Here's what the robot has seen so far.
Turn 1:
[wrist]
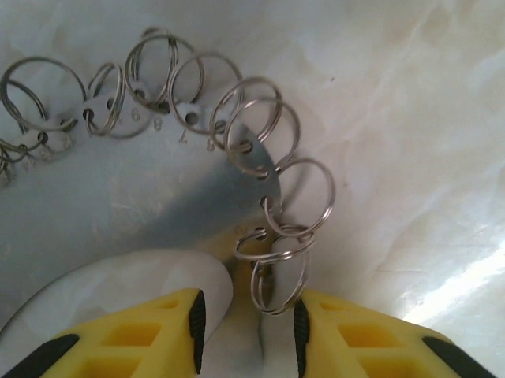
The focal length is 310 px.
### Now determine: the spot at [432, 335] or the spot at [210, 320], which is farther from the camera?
the spot at [210, 320]

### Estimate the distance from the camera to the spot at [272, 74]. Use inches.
roughly 3.7 inches

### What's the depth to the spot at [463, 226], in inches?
roughly 3.4 inches

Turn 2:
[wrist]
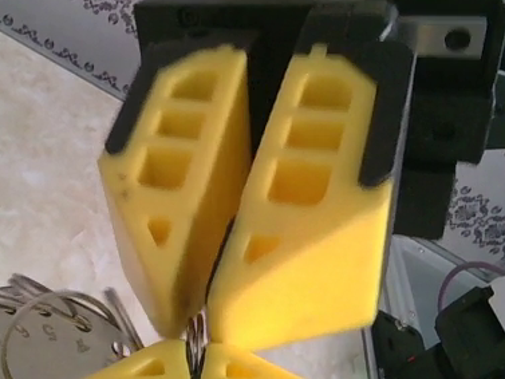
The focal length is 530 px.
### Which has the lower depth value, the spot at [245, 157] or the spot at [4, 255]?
the spot at [245, 157]

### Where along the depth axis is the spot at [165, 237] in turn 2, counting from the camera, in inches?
roughly 3.9 inches

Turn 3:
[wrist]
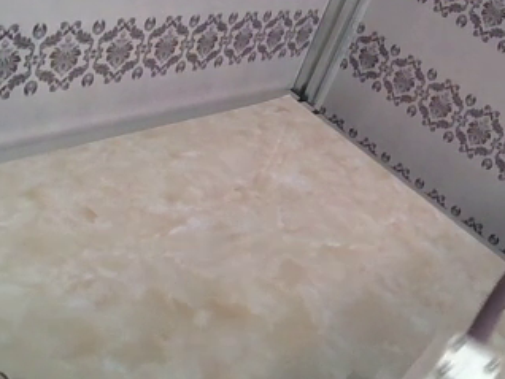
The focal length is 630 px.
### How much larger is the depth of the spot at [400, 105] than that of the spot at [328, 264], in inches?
roughly 9.7 inches

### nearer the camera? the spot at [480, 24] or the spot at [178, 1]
the spot at [178, 1]

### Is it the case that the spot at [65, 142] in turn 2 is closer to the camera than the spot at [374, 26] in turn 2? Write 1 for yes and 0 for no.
0

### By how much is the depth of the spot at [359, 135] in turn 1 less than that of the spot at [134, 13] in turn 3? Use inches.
19.8 inches

